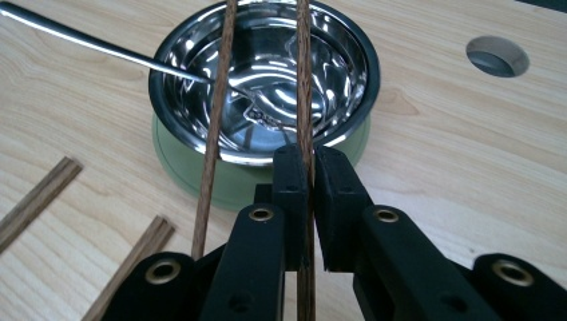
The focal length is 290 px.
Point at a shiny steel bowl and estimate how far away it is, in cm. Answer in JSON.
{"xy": [258, 110], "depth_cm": 20.6}
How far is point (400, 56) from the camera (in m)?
0.248
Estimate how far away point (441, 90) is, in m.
0.230
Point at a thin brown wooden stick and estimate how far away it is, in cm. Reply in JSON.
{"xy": [46, 190], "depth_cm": 18.9}
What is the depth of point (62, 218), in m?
0.185
